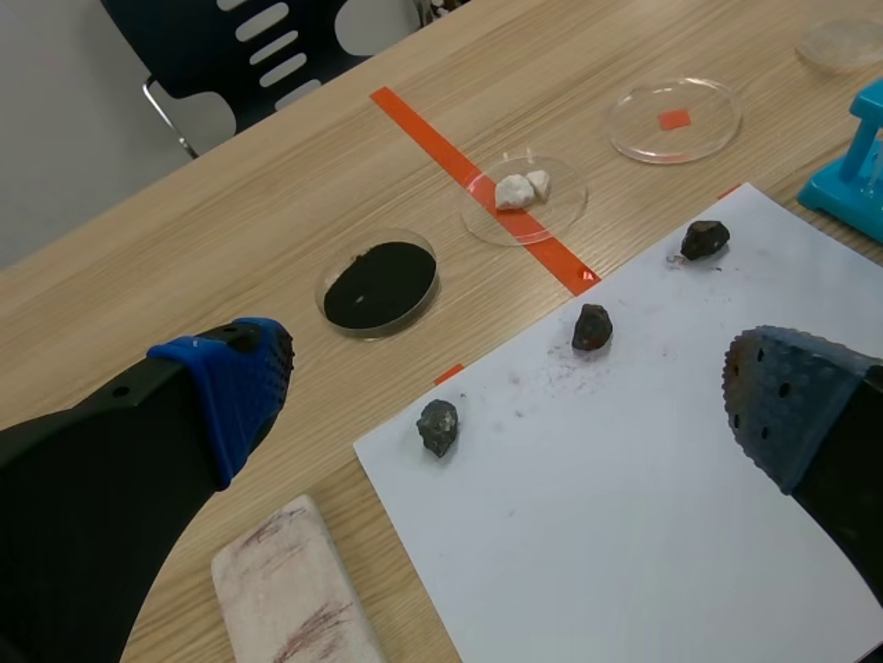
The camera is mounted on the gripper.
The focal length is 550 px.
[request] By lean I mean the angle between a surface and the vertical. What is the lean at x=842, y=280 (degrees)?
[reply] 90
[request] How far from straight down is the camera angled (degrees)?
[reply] 37
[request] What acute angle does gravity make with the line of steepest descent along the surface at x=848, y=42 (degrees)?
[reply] 89
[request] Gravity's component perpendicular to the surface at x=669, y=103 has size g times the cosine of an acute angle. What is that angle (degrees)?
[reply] 0
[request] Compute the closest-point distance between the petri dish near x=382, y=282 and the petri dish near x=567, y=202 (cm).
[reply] 3.1
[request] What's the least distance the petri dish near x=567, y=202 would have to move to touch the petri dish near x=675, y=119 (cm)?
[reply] 3.7
